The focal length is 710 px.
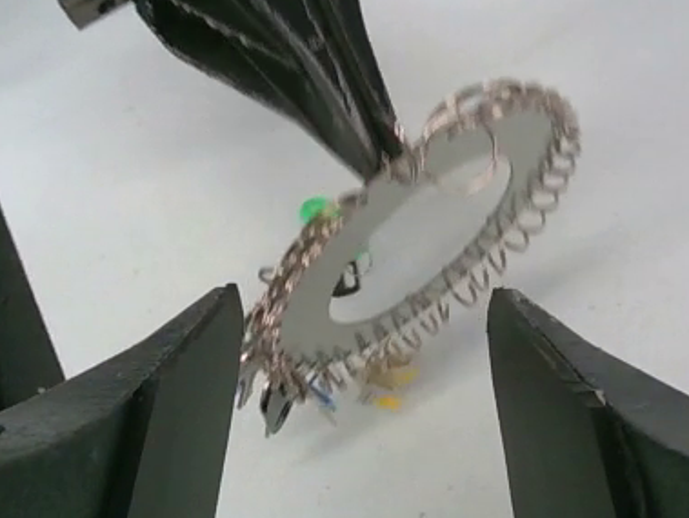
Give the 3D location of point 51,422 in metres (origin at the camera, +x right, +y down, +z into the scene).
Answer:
(-0.033, 0.018, 0.082)

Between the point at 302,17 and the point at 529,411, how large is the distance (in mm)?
111

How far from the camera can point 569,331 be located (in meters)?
0.112

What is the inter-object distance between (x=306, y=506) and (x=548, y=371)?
0.972 feet

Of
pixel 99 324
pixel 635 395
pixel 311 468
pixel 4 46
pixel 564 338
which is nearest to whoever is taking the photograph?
pixel 635 395

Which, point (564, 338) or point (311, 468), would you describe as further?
point (311, 468)

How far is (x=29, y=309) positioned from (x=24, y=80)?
0.545 feet

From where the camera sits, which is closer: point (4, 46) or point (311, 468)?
point (311, 468)

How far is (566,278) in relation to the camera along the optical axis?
1.374 feet

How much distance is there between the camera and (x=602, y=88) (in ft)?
1.562

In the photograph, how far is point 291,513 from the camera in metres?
0.369

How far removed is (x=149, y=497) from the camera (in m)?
0.091

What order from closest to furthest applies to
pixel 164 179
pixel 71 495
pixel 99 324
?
pixel 71 495 → pixel 99 324 → pixel 164 179

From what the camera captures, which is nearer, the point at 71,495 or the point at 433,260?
the point at 71,495

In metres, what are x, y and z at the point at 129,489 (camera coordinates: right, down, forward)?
(-0.024, 0.026, 0.083)

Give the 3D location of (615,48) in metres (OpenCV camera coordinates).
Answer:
(0.193, -0.150, 0.490)

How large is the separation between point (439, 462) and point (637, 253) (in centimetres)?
17.5

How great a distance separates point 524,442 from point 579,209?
0.346 meters

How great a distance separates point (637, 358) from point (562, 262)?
0.069 meters

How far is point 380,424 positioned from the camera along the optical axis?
0.386 metres

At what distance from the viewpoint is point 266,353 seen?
0.773 feet

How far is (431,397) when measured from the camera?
391 mm

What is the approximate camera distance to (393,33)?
49.6 cm
